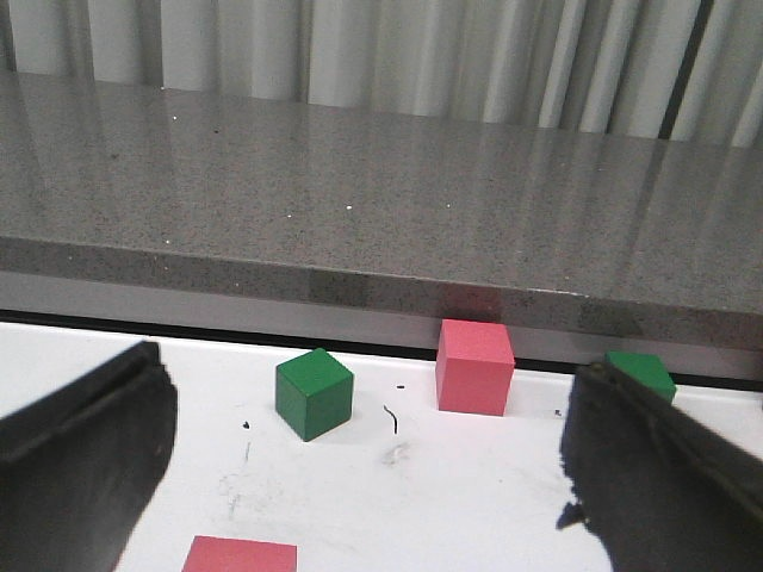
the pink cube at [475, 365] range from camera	50.2 cm
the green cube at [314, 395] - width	7.6 cm
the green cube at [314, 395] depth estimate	46.4 cm
